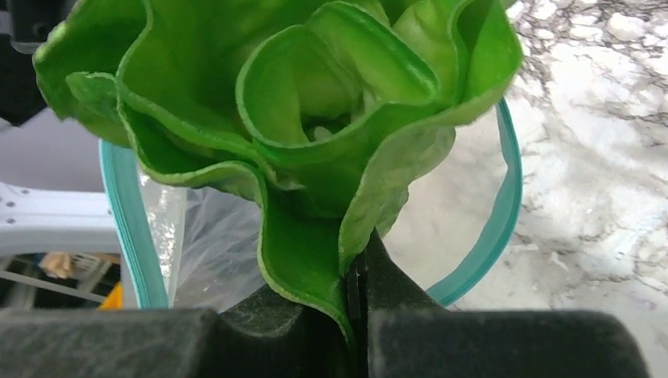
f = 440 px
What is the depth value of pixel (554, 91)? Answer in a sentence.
The image puts pixel (554, 91) at a depth of 14.9 inches.
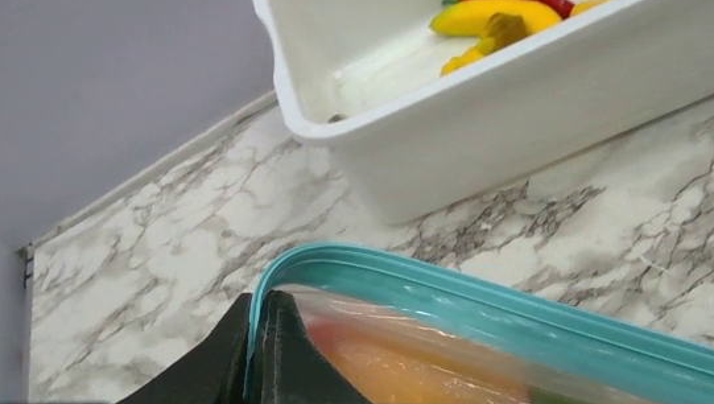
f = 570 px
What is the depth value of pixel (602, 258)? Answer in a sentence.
The image puts pixel (602, 258) at a depth of 16.9 inches.
